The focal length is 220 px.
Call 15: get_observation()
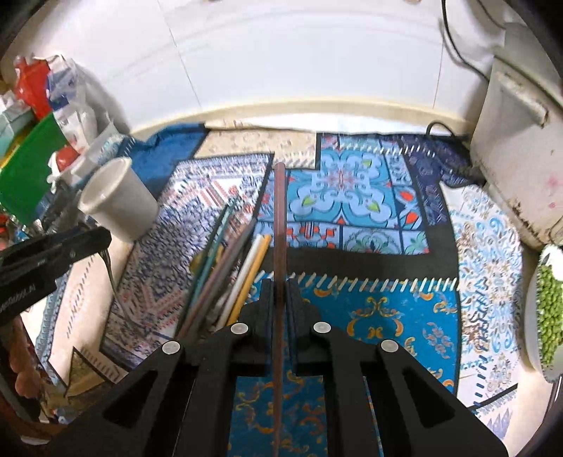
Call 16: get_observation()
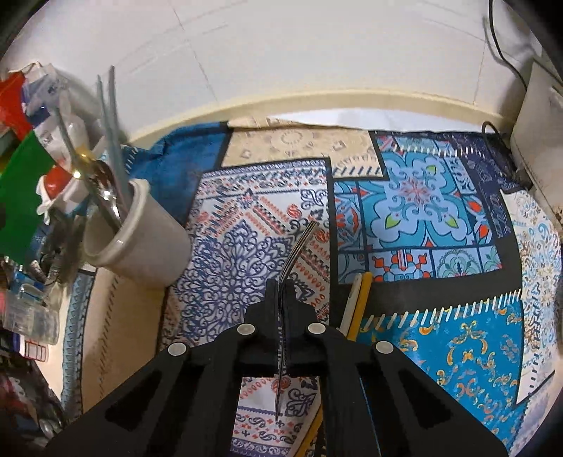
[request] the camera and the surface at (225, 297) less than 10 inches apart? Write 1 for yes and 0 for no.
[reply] 1
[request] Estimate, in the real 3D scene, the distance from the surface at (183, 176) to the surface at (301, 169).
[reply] roughly 6.9 inches
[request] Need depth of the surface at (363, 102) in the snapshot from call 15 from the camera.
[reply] roughly 11.5 inches
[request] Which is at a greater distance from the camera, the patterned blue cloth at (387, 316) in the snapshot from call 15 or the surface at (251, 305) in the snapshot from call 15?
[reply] the patterned blue cloth at (387, 316) in the snapshot from call 15
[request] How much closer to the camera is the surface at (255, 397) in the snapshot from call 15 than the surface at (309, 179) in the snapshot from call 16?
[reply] 3.6 inches
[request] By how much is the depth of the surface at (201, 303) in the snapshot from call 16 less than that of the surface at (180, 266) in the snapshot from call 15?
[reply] 1.3 inches
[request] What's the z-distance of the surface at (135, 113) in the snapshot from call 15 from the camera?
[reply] roughly 14.8 inches
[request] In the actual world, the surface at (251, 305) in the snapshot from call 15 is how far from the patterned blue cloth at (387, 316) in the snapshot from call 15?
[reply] roughly 5.4 inches
